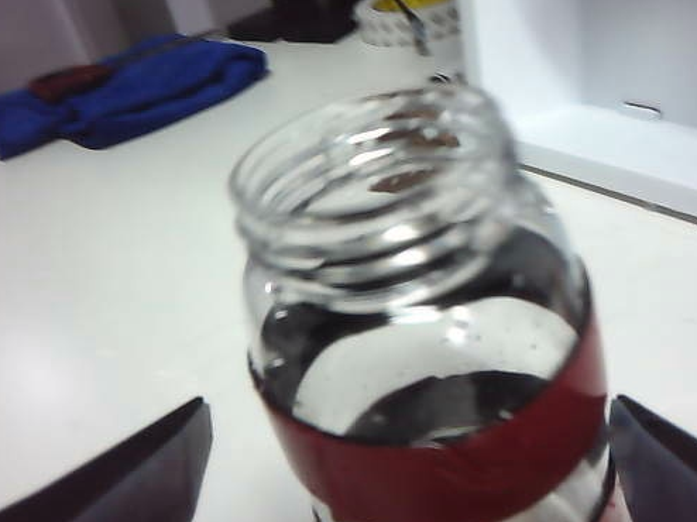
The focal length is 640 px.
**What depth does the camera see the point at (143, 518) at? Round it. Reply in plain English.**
The depth is 10 centimetres.

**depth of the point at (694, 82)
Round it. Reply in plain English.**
28 centimetres from the camera.

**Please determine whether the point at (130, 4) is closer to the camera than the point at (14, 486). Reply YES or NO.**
NO.

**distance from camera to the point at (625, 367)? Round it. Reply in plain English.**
Roughly 22 centimetres.

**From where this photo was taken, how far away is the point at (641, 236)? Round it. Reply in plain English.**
Around 27 centimetres.

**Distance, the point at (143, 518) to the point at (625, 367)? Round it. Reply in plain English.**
Just about 18 centimetres.

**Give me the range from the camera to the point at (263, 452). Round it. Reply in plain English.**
The camera is 23 centimetres from the point at (263, 452).

